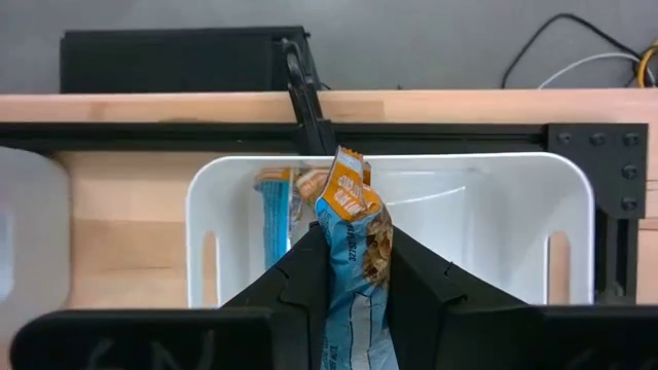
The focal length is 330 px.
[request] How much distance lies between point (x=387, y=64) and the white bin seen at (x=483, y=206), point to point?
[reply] approx. 95.1 cm
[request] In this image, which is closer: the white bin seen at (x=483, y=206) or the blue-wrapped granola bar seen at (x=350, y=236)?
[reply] the blue-wrapped granola bar
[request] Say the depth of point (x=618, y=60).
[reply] approx. 104.8 cm
